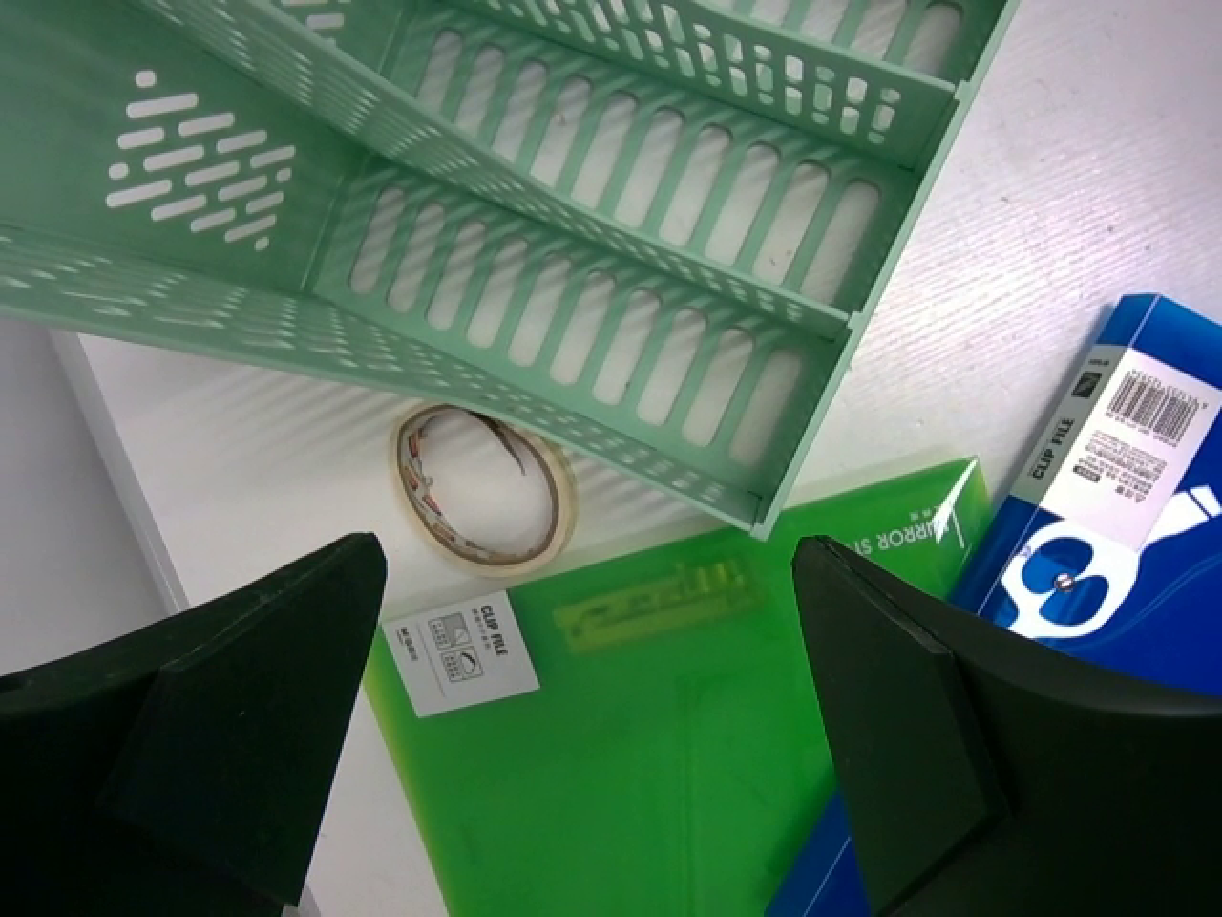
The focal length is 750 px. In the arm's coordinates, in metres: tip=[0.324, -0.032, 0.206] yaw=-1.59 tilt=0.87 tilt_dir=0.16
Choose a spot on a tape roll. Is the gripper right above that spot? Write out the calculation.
Tape roll: at (478, 558)
Where the gripper would land: (675, 500)
Error right in the picture ≈ -0.110 m
Error up in the picture ≈ -0.036 m
Picture right, in the arm's axes = (cos(yaw), sin(yaw)) = (cos(-1.59), sin(-1.59)) = (-0.019, -1.000)
Picture up, in the arm's axes = (-sin(yaw), cos(yaw)) = (1.000, -0.019)
Move = error right × picture right + error up × picture up = -0.110 × (-0.019, -1.000) + (-0.036) × (1.000, -0.019) = (-0.034, 0.111) m
New position = tip + move = (0.324, -0.032) + (-0.034, 0.111) = (0.290, 0.079) m
Length of the move = √((-0.034)² + 0.111²) = 0.116 m
Lined up (within 0.02 m)? 0.116 ≥ 0.02, so no
